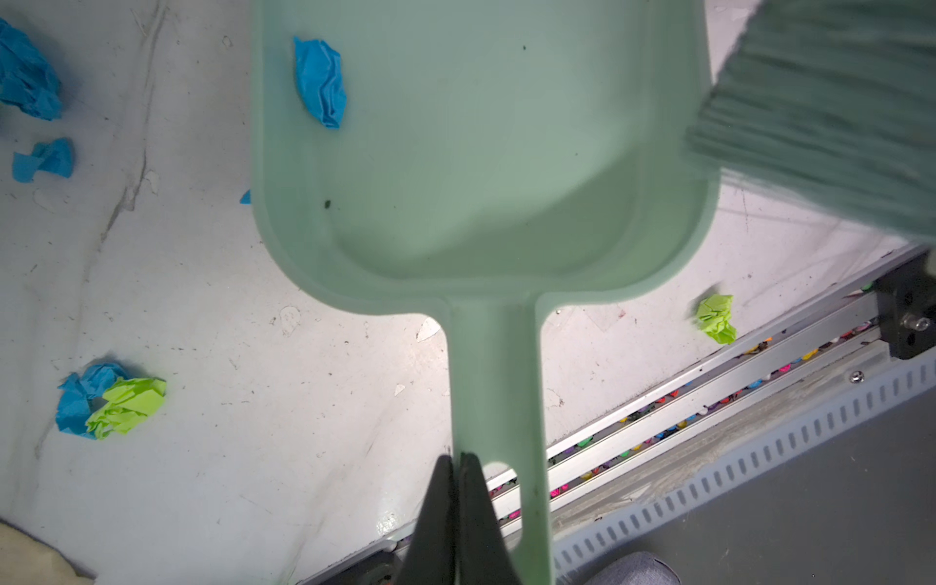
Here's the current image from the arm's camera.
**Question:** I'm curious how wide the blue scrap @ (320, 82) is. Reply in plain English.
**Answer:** In reality, the blue scrap @ (320, 82) is 1.6 centimetres wide.

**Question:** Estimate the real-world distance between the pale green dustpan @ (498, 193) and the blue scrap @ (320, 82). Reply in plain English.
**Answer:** Measured point to point, the pale green dustpan @ (498, 193) and the blue scrap @ (320, 82) are 7.5 centimetres apart.

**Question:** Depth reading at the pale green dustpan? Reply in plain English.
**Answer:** Looking through the camera, the pale green dustpan is about 13.2 centimetres away.

